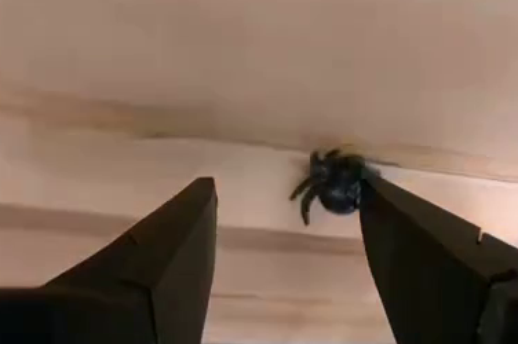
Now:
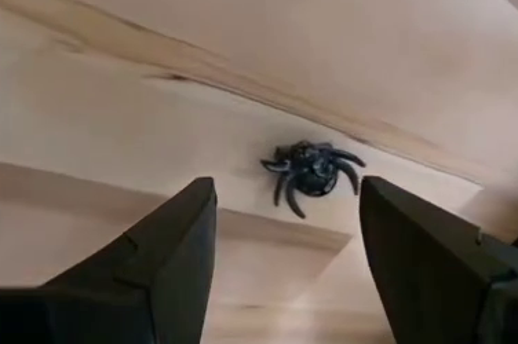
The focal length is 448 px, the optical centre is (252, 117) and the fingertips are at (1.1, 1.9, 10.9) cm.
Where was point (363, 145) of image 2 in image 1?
[390, 167]
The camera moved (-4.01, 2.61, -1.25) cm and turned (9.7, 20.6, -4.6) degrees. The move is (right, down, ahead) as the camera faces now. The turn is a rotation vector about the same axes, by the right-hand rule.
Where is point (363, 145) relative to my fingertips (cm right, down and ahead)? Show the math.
In image 1: (390, 167)
Lens distortion: small
Corrected for the turn = (390, 167) rotated by (-9.7, -20.6, 4.6) degrees = (219, 247)
Shift in x = 219 - 363 = -144 px
Pixels from centre = 219 - 252 = -33 px
Depth = (focal length * move right - pixels from centre * move ahead) / shift = (448 * (-4.01) - (-33) * (-1.25)) / (-144) = (-1796.48 - 41.25) / (-144) = -1837.73 / (-144) = 12.8 cm
Right of the camera = (x - centre x) * depth / focal length = (363 - 252) * 12.8 / 448 = 3.2 cm
Down from the camera = (y - centre y) * depth / focal length = (145 - 117) * 12.8 / 448 = 0.8 cm
Offset = (right, down, depth) - fingertips = (3.2, 0.8, 12.8) - (1.1, 1.9, 10.9) = (2.1, -1.1, 1.9) cm
Between the fingers? no
